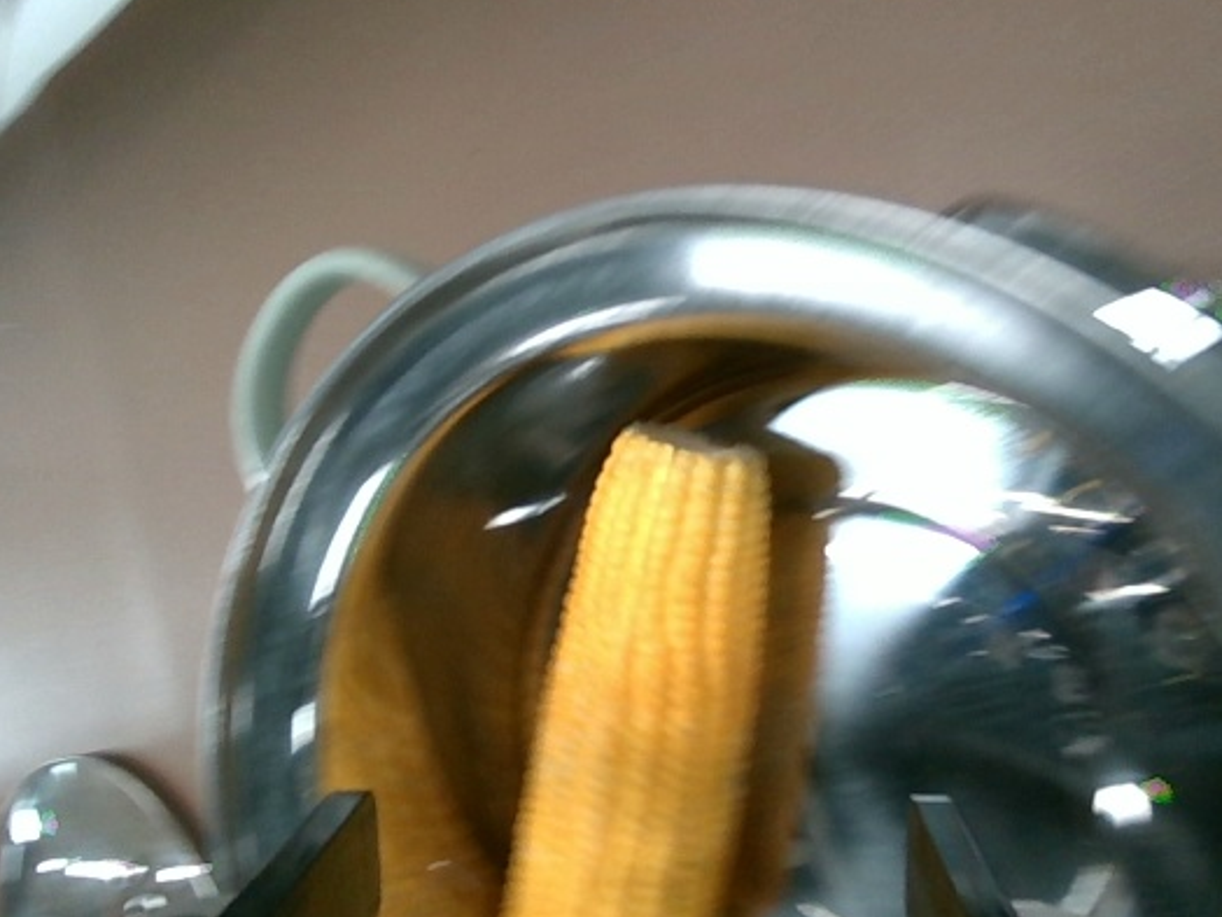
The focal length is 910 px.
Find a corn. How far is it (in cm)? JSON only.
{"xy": [647, 724], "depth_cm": 19.8}
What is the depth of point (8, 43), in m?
0.460
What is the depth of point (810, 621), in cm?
23.9
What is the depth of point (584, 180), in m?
0.303
